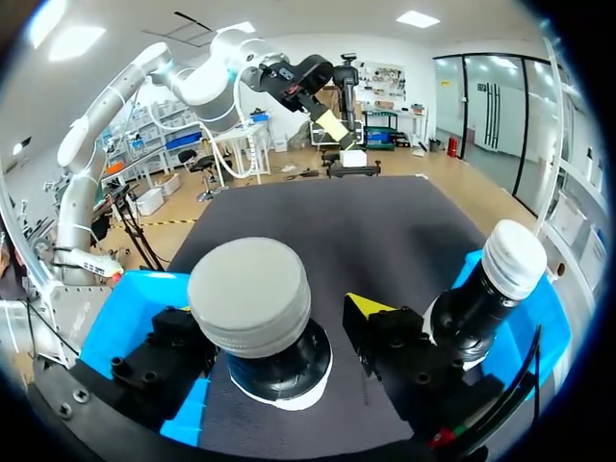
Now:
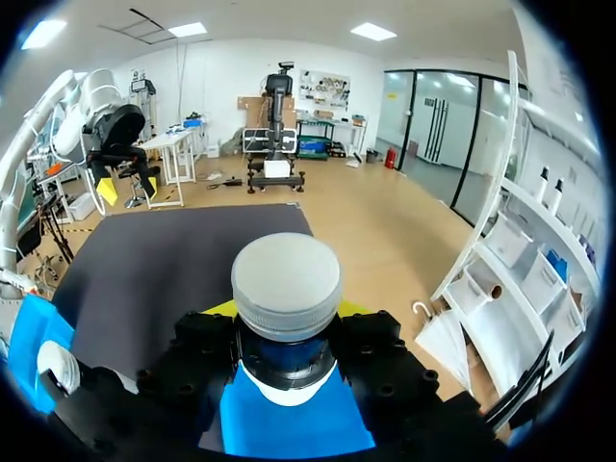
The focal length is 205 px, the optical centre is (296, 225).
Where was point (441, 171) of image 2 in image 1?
[499, 158]
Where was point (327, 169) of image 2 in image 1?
[396, 159]
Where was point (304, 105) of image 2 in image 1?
[365, 96]
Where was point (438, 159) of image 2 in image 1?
[497, 145]
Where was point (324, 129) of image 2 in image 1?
[388, 119]
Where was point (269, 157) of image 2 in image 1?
[343, 147]
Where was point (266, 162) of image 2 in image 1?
[341, 152]
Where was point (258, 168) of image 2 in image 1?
[332, 159]
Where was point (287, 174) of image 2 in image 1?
[364, 163]
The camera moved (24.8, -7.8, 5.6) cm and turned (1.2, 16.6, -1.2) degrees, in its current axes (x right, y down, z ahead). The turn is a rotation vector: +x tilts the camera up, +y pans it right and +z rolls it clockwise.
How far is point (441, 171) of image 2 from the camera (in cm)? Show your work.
Match in image 1: (499, 158)
Lens distortion: too large to triangulate
Estimated depth ≈ 274.1 cm
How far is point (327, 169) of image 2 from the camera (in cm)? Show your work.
Match in image 1: (396, 159)
Lens distortion: too large to triangulate
Estimated depth ≈ 323.7 cm
